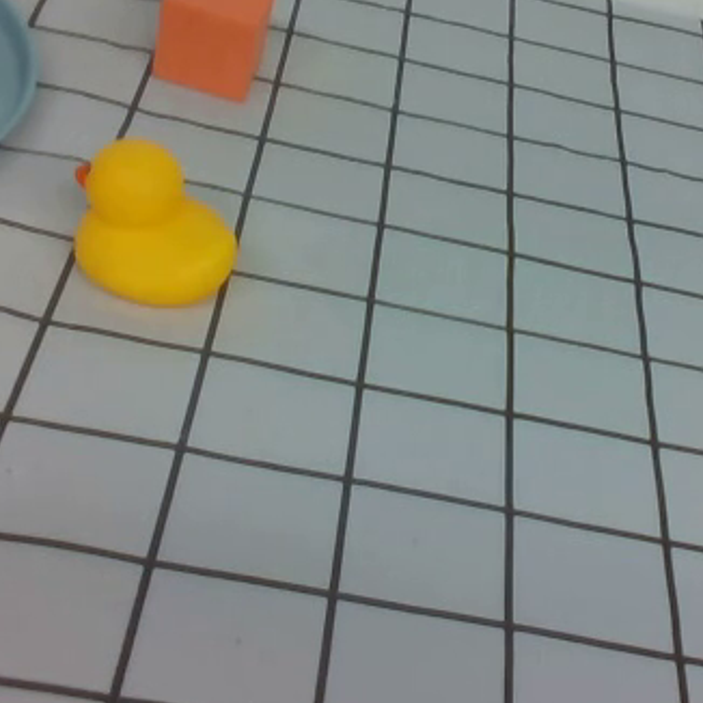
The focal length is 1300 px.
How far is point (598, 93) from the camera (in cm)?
56.2
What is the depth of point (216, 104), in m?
0.494
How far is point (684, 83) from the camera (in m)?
0.585
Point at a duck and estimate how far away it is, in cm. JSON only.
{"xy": [149, 242], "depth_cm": 40.0}
